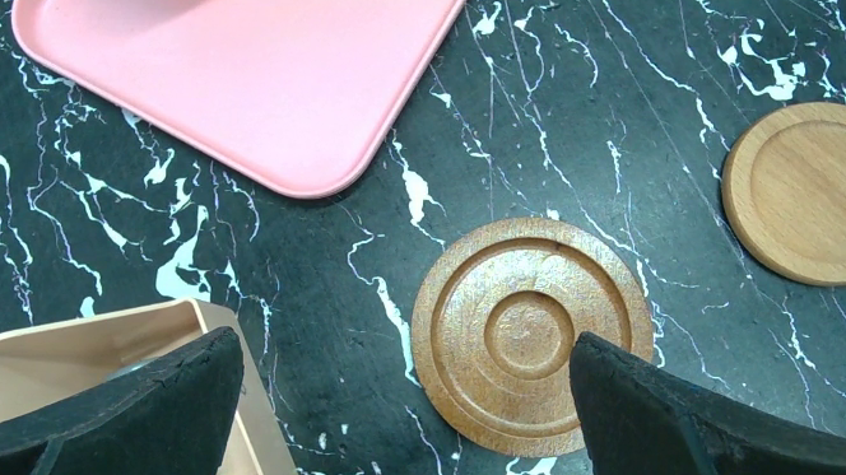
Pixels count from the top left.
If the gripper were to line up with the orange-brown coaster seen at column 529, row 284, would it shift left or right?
right
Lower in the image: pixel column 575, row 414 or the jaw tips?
pixel column 575, row 414
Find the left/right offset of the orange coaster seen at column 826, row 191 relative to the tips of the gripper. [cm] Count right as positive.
+19.7
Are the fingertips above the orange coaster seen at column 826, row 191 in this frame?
no
